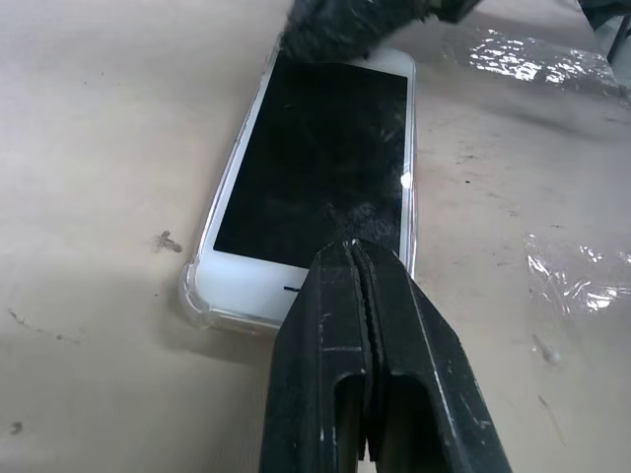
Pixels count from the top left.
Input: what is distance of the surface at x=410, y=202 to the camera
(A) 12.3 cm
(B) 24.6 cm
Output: A
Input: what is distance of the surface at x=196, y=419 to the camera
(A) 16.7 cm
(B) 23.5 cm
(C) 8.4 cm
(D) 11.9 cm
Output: C
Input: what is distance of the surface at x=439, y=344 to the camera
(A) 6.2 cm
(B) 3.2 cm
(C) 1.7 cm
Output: A
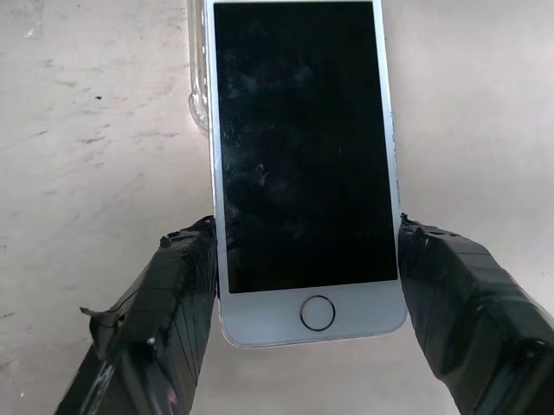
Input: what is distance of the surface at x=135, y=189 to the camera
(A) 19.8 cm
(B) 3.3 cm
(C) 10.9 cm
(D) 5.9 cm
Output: C
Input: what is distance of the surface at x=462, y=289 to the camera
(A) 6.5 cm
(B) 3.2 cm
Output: A
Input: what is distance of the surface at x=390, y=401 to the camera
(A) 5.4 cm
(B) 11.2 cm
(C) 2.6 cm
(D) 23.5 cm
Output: B
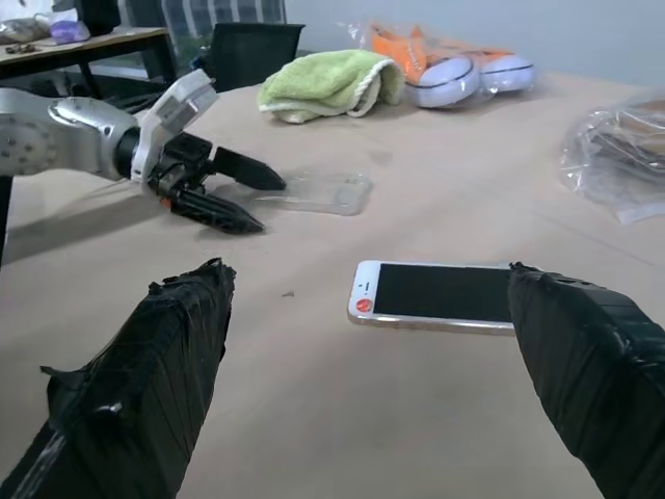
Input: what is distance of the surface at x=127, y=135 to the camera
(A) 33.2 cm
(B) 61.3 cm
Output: A
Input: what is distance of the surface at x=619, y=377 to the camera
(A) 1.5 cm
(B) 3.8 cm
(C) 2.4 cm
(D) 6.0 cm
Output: D
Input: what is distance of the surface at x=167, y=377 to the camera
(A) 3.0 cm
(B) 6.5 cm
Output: B
